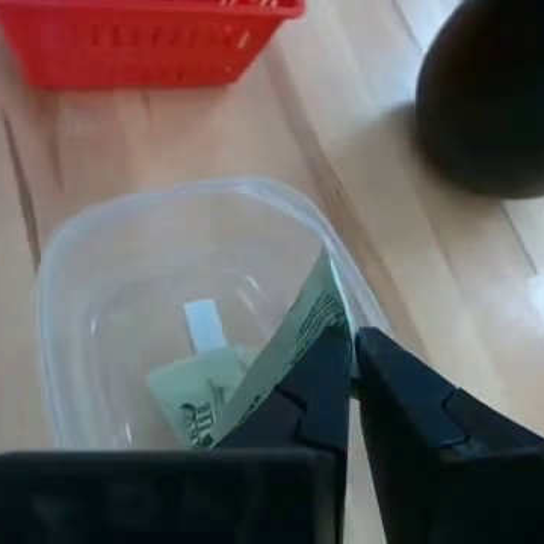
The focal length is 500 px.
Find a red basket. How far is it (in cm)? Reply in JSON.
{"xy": [92, 44], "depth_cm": 17.8}
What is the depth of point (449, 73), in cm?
22.2
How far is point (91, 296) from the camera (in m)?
0.18
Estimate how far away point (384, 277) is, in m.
0.23
